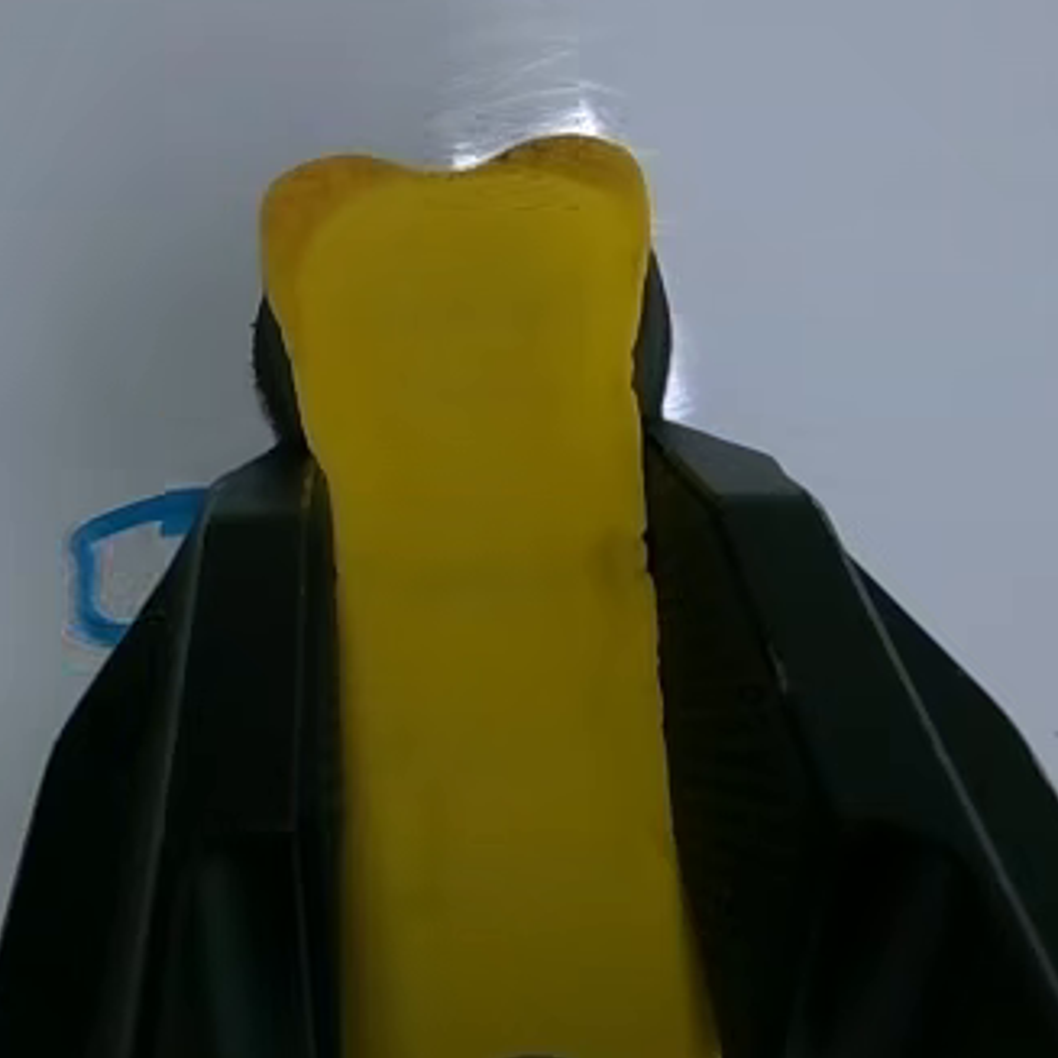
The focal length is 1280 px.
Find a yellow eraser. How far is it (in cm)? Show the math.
Position in the image: (477, 655)
Endpoints: (450, 169), (524, 1056)
Size in the image = sqrt((524 - 450)^2 + (1056 - 169)^2) = 890 px
Real size ≈ 5.8 cm
Depth = focal length * real size / size in the image = 1280 * 5.8 / 890 = 8.3 cm
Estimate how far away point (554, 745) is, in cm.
8.3
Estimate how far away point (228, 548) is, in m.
0.08
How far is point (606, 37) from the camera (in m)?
0.13
